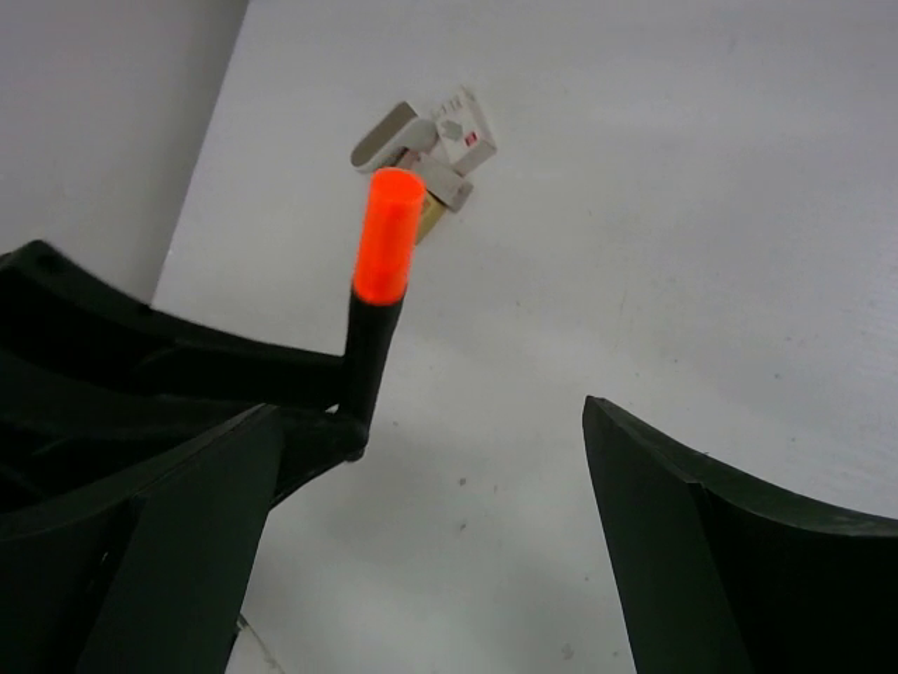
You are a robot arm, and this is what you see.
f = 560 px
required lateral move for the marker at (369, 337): Left
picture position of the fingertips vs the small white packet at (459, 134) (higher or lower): Lower
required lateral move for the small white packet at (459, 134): Right
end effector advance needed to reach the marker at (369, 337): 2.9 centimetres
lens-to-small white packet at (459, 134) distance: 37.5 centimetres
